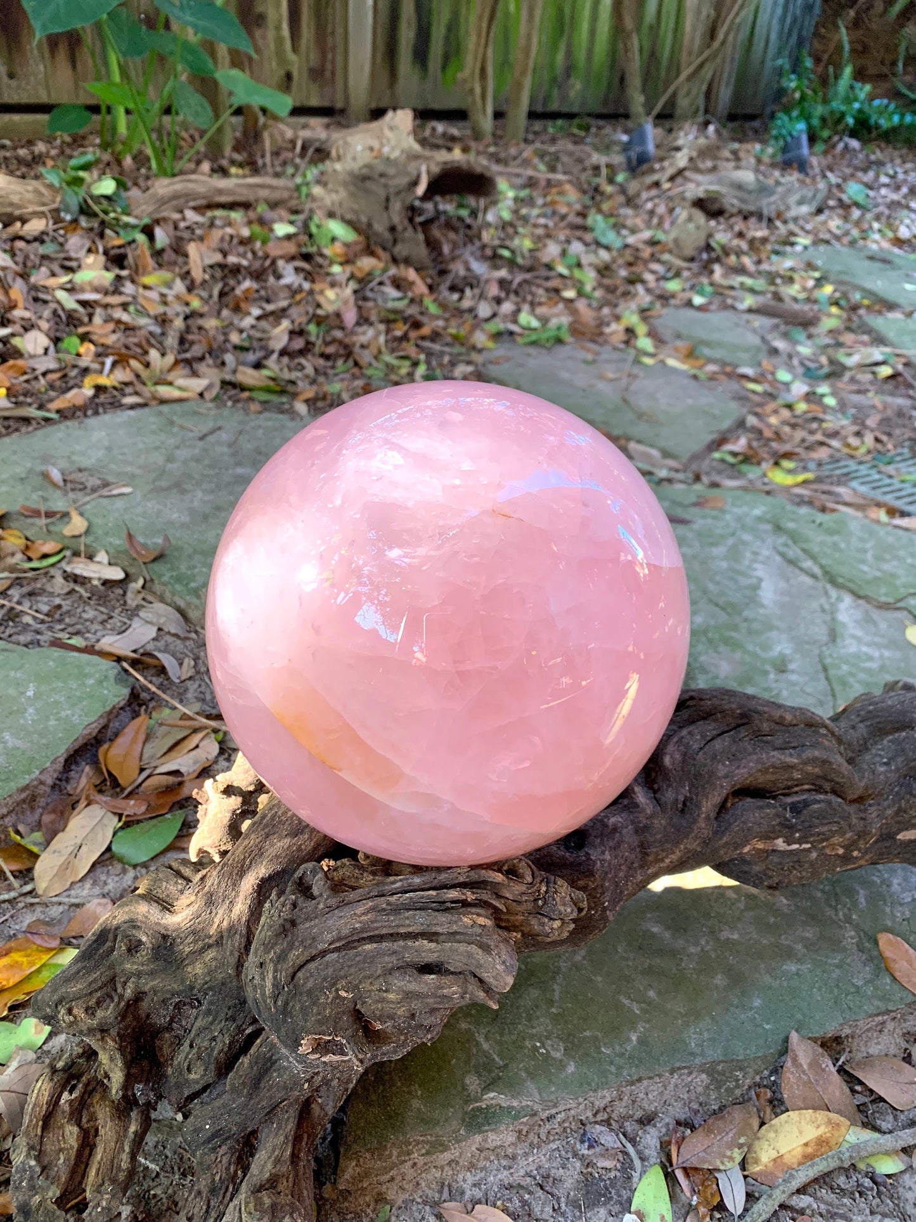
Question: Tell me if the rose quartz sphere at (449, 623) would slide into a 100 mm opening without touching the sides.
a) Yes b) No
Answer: b

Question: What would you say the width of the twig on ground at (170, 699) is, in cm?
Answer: 0.4 cm

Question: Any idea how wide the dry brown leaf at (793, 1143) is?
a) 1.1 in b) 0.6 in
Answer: a

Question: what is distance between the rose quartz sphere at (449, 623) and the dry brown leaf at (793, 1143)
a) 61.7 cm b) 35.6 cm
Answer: b

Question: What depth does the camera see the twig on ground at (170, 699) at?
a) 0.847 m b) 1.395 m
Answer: a

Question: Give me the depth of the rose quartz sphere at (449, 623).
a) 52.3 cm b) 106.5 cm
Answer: a

